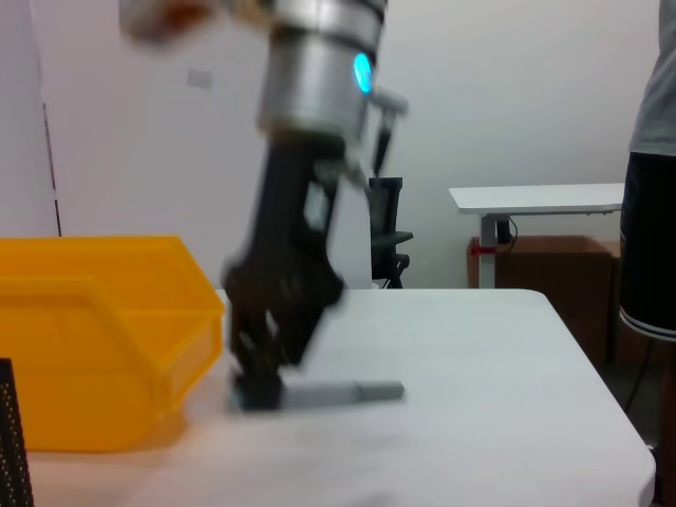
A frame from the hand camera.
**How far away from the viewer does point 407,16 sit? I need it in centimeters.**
Roughly 260.9 cm.

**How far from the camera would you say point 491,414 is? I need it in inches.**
That's 17.9 in.

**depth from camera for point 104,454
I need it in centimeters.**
Depth: 41.8 cm.

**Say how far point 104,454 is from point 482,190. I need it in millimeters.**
About 2168 mm apart.

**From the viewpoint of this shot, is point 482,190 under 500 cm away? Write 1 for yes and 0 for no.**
1

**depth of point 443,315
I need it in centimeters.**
Roughly 67.9 cm from the viewpoint.

